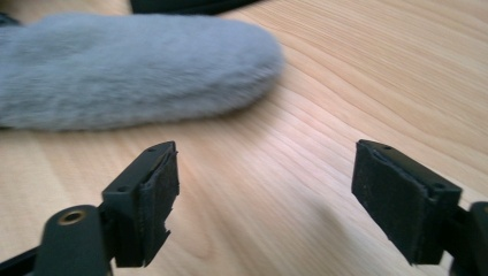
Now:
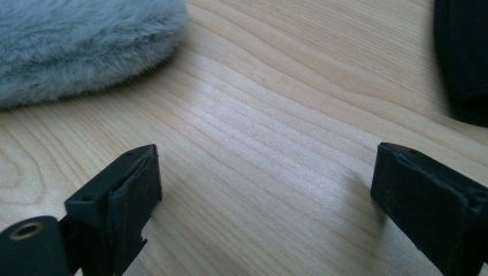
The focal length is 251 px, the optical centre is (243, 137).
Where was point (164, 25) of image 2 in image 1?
[270, 70]
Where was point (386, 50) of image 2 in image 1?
[467, 95]
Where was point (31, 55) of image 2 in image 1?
[173, 91]
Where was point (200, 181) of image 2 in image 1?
[291, 200]
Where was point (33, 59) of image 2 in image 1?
[174, 93]
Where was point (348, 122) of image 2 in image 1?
[425, 163]
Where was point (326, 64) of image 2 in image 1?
[405, 106]
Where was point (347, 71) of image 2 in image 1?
[425, 114]
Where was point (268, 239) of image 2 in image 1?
[350, 259]
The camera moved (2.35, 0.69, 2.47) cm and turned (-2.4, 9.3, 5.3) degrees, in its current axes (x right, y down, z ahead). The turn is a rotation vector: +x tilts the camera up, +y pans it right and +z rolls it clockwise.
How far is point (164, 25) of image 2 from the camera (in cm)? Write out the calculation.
Same point in image 1: (270, 70)
Lens distortion: small
With the camera's turn undone = (270, 70) rotated by (2.4, -9.3, -5.3) degrees = (222, 58)
Shift in x = 222 - 164 = 58 px
Pixels from centre = 222 - 243 = -21 px
Depth = (focal length * move right - pixels from centre * move ahead) / shift = (251 * 2.35 - (-21) * 2.47) / 58 = (589.85 - (-51.87)) / 58 = 641.72 / 58 = 11.1 cm
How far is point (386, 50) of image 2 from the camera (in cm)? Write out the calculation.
Same point in image 1: (467, 95)
Lens distortion: small
With the camera's turn undone = (467, 95) rotated by (2.4, -9.3, -5.3) degrees = (400, 73)
Shift in y = 73 - 50 = 23 px
Pixels from centre = 73 - 137 = -64 px
Depth = (focal length * move down - pixels from centre * move ahead) / shift = (251 * 0.69 - (-64) * 2.47) / 23 = (173.19 - (-158.08)) / 23 = 331.27 / 23 = 14.4 cm
